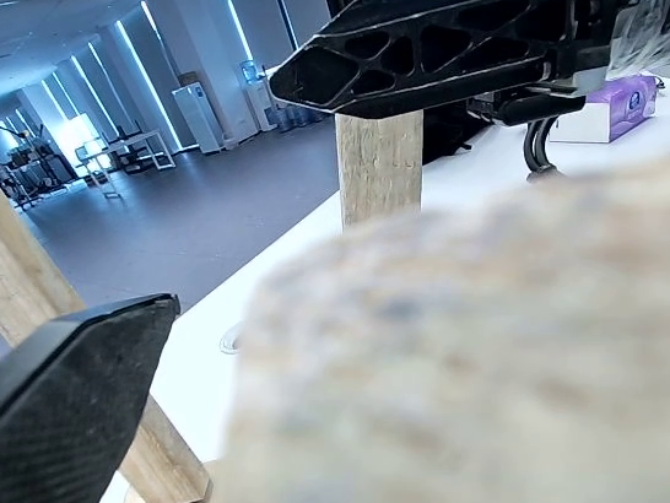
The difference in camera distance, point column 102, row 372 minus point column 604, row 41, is -4.1 cm.
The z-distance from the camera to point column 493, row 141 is 65.4 cm.
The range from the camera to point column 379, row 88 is 10.8 cm.
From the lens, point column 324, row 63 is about 10.5 cm away.
